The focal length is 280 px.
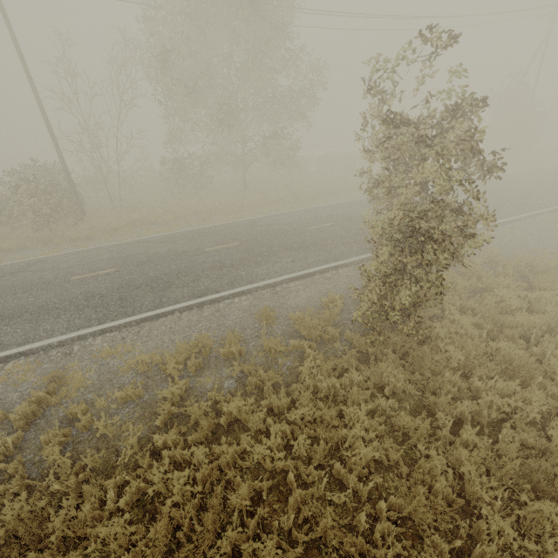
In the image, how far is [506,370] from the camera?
588 centimetres

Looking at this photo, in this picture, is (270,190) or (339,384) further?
(270,190)

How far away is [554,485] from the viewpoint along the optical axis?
3.96 m

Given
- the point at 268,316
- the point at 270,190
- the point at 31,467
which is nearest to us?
the point at 31,467

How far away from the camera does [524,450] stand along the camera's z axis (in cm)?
482

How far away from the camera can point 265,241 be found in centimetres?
1247

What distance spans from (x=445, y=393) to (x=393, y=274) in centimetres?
262

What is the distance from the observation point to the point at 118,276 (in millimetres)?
10305

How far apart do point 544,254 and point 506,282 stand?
4.23 m

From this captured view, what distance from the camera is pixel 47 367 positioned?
6.89 m

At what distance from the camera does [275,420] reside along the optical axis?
5512mm

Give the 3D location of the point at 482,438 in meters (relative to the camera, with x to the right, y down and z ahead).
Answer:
(3.57, 2.79, 4.90)

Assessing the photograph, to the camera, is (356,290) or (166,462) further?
(356,290)

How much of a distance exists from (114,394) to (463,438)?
22.4 ft

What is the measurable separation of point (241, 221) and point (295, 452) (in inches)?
497

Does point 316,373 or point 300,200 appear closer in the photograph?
point 316,373

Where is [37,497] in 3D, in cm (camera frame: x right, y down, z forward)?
(-390, 352, 449)

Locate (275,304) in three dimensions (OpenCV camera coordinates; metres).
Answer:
(-0.10, 0.80, 8.69)

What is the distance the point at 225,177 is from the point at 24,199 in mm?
16427

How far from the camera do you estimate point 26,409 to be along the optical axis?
567 cm

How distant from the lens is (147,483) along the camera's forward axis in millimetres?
4699

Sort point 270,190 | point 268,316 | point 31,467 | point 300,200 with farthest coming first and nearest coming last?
point 270,190 > point 300,200 > point 268,316 > point 31,467
